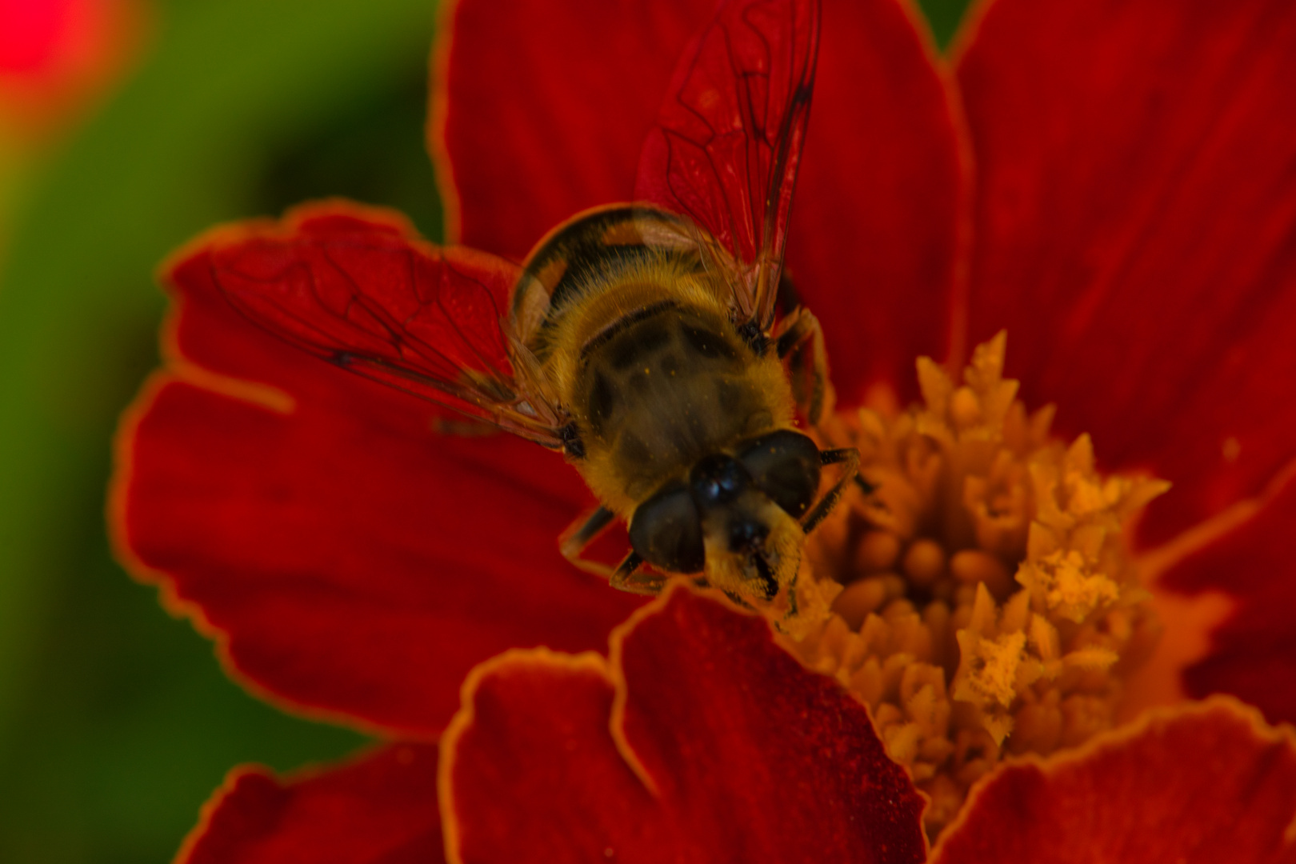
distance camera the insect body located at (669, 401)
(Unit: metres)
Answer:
0.060 metres
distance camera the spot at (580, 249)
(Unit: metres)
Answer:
0.064 metres
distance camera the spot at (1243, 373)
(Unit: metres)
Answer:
0.065 metres
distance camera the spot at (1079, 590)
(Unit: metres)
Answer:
0.061 metres
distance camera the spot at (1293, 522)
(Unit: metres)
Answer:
0.063 metres
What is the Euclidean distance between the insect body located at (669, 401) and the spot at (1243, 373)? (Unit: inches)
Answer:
0.7 inches
